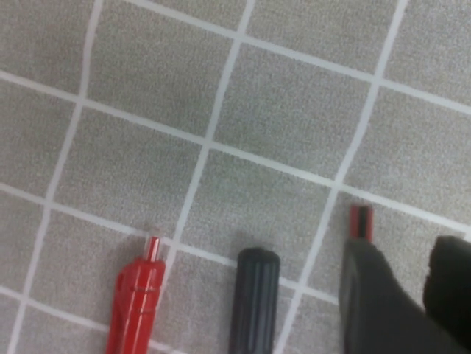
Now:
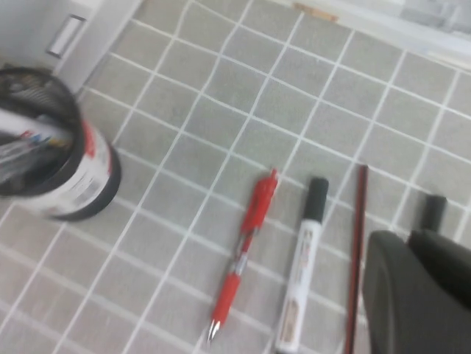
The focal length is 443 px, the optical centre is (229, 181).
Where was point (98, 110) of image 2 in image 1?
out of view
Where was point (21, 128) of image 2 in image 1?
out of view
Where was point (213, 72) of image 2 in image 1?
out of view
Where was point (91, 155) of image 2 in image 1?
out of view
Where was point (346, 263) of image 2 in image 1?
out of view
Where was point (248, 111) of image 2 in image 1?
[72, 92]
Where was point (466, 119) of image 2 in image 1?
out of view
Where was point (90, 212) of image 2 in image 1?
out of view
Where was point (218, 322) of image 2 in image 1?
out of view
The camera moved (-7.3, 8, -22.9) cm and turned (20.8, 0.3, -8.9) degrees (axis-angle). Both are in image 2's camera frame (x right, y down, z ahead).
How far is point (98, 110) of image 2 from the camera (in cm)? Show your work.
In image 1: out of view, so can't triangulate
Estimated depth ≈ 40.0 cm
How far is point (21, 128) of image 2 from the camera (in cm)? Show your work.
In image 1: out of view, so can't triangulate
Estimated depth ≈ 29.7 cm
